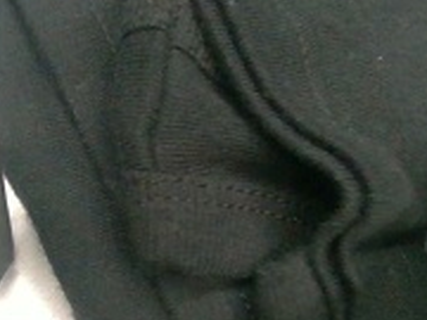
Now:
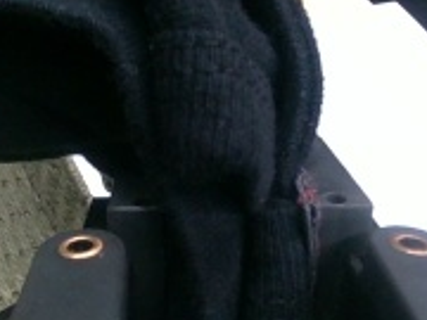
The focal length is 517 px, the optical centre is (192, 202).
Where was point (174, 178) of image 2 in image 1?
moved
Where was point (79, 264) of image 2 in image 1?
on the gripper
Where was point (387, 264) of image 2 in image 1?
moved
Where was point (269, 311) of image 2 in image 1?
moved
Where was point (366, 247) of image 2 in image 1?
on the gripper
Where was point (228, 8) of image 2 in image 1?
moved
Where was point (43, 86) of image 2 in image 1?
moved
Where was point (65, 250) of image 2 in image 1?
on the gripper
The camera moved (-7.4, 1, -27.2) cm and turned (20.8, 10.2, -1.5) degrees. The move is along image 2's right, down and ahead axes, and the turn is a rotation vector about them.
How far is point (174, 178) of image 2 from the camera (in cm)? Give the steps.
Match in image 1: it moved, so can't triangulate
Depth ≈ 8.1 cm
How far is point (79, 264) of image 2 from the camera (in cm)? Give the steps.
Match in image 1: it moves with the camera, so can't triangulate
Depth ≈ 7.5 cm
